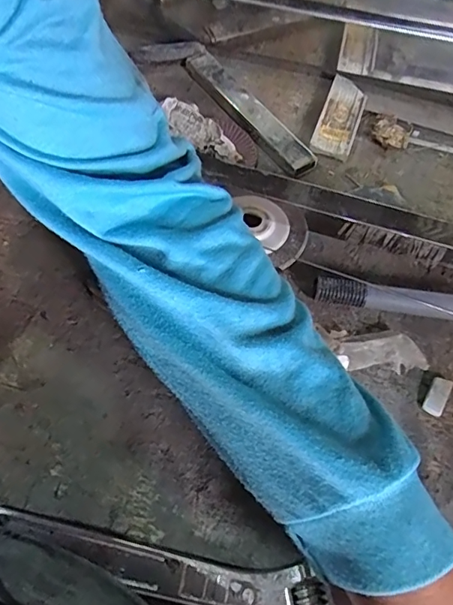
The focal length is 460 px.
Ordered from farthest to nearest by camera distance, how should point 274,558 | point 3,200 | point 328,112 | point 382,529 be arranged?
point 328,112 → point 3,200 → point 274,558 → point 382,529

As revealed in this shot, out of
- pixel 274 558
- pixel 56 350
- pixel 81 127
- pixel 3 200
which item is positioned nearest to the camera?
pixel 81 127

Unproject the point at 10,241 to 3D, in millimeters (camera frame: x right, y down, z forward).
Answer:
(-169, -48, 359)

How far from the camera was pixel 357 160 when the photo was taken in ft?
1.350

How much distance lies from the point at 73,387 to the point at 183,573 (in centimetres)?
13.3

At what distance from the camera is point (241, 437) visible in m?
0.217

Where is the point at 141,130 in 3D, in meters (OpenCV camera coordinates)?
(-0.046, -0.092, 0.247)

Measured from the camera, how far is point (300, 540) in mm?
212

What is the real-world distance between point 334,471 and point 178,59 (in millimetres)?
415

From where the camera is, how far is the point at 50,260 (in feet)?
1.157

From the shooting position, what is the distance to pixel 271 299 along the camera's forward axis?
230mm

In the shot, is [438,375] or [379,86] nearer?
[438,375]

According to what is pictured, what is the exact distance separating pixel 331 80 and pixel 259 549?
0.412m

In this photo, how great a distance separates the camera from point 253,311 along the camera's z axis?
21.9 centimetres

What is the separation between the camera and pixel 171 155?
0.257 metres

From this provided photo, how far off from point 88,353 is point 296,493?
0.594ft

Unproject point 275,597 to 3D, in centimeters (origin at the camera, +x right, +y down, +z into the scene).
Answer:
(2.6, 15.8, 24.6)

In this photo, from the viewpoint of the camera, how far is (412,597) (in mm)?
173

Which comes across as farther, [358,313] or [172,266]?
[358,313]

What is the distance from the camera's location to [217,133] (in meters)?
0.407

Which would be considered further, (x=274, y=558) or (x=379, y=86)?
(x=379, y=86)

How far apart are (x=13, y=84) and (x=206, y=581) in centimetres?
26.8

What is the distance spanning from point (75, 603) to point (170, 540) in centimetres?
8.9
